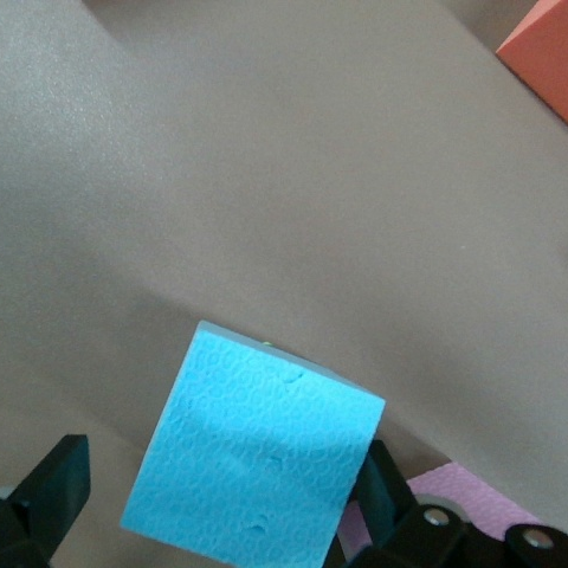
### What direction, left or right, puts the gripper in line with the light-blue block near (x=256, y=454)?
Right

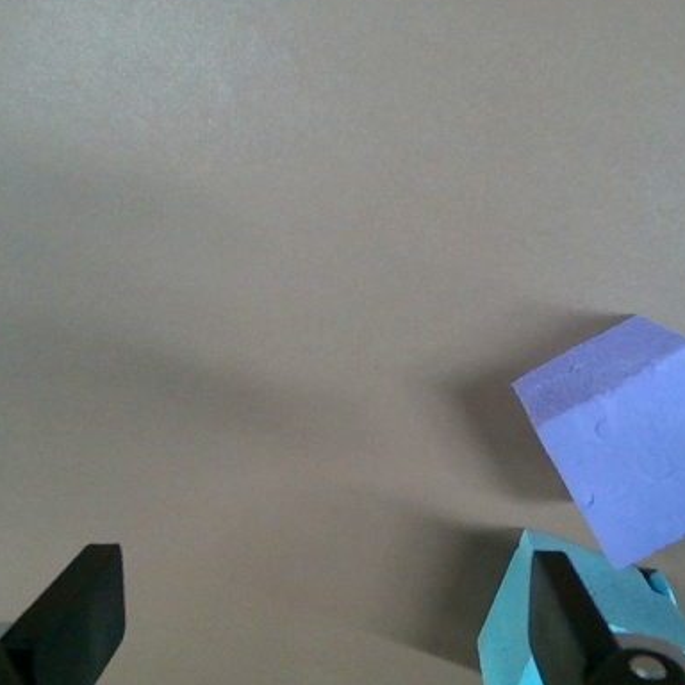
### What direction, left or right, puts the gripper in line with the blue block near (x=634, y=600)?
Right

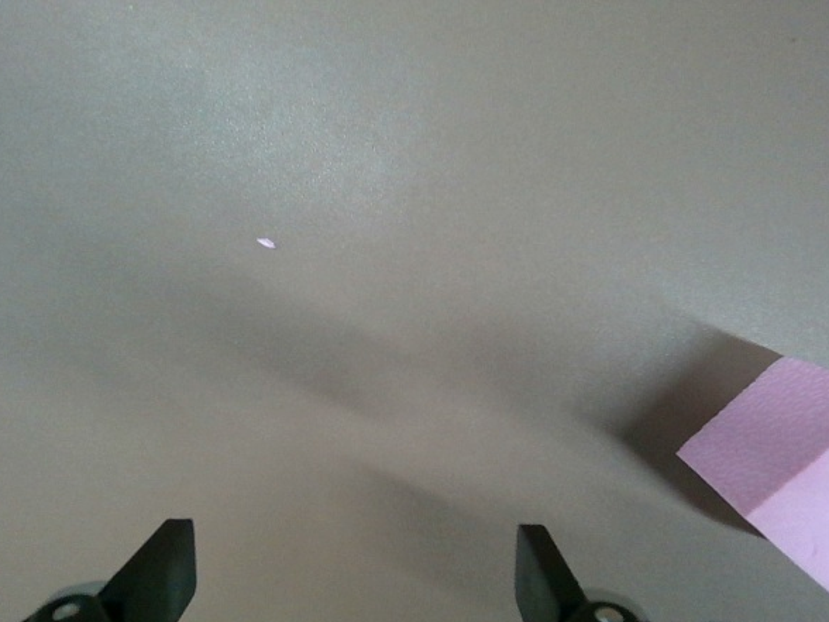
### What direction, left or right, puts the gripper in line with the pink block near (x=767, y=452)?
Right

